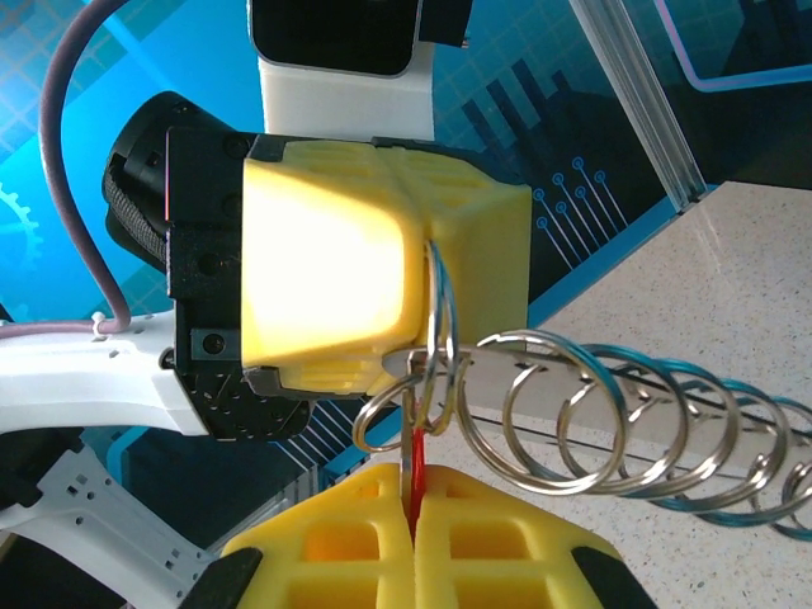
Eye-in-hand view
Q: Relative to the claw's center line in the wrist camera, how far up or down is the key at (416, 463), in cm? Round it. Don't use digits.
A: one centimetre up
